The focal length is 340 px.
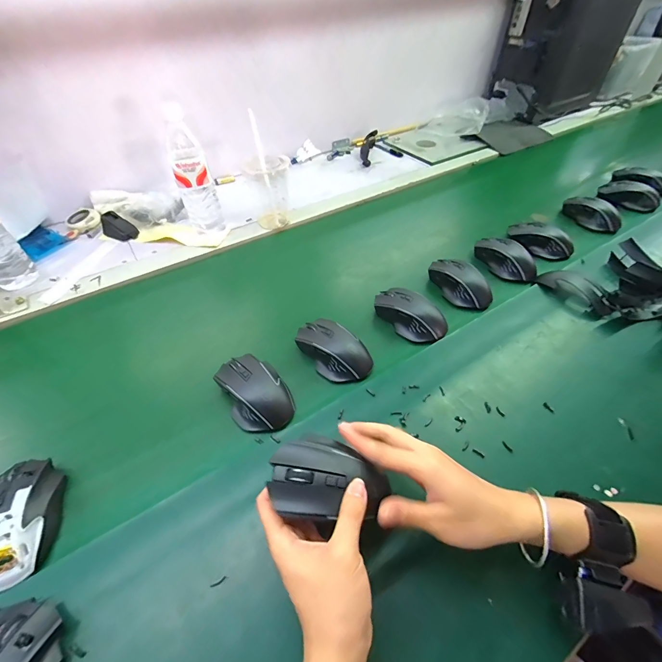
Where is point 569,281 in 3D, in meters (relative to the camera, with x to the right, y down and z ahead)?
(0.385, -0.080, 0.550)

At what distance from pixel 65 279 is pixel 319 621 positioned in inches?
26.23

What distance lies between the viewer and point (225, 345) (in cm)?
94.3

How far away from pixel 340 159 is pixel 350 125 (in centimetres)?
26.2

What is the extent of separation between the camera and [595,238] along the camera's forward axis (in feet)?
2.238

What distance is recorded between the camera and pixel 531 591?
0.959 ft

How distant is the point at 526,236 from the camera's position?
2.113 ft

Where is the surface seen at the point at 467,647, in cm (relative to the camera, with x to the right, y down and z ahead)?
(10.8, 25.1, 27.0)

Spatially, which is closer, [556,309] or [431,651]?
[431,651]

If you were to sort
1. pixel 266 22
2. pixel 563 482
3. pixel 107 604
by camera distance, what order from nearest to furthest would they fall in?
pixel 107 604 → pixel 563 482 → pixel 266 22

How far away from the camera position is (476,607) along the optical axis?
0.951ft

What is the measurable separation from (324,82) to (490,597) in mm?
1213

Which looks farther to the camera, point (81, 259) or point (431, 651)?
point (81, 259)

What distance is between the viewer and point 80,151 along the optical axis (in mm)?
686

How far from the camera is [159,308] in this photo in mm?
857

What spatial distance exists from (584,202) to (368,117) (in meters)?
0.734

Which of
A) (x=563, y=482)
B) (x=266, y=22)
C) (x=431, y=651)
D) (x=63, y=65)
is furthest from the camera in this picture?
(x=266, y=22)

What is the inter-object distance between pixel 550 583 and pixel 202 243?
2.314 feet

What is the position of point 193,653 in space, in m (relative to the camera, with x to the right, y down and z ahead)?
(-0.115, 0.269, 0.285)

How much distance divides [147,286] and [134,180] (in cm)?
23.6

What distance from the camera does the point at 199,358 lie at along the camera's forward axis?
92.1 cm

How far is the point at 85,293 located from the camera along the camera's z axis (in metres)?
0.576

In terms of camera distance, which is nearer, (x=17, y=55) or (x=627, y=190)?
(x=17, y=55)
